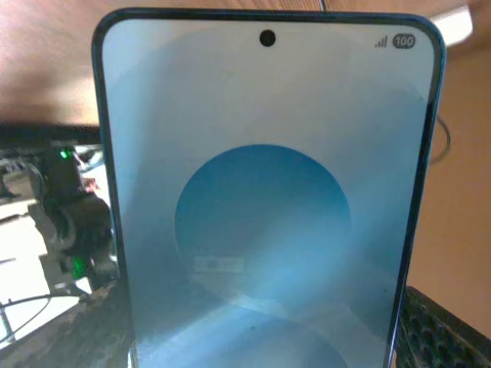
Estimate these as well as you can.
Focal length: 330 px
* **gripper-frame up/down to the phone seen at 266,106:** Up 2.2 inches
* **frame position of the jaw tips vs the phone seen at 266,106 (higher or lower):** Lower
